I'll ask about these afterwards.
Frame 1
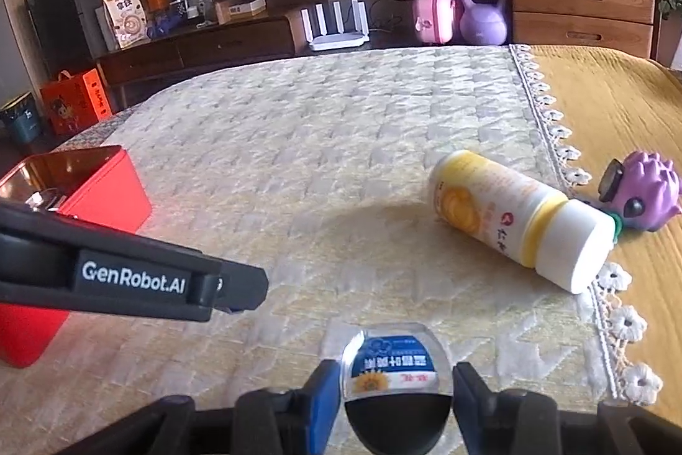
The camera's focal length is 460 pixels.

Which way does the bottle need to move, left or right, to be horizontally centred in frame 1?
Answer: left
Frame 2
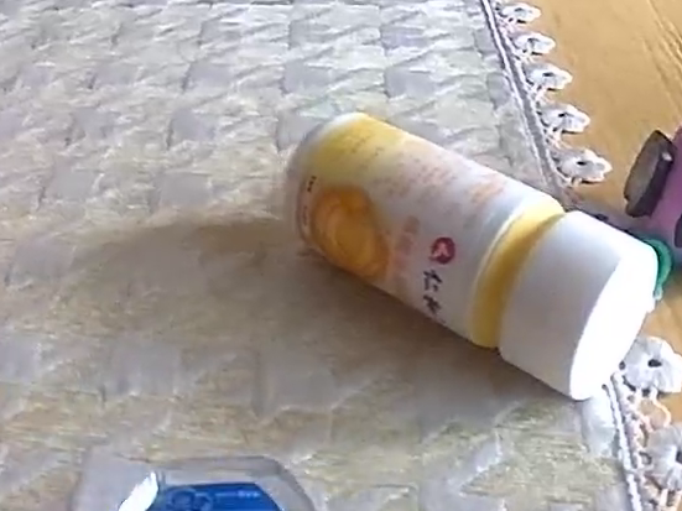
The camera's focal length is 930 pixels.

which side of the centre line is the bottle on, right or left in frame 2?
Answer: right
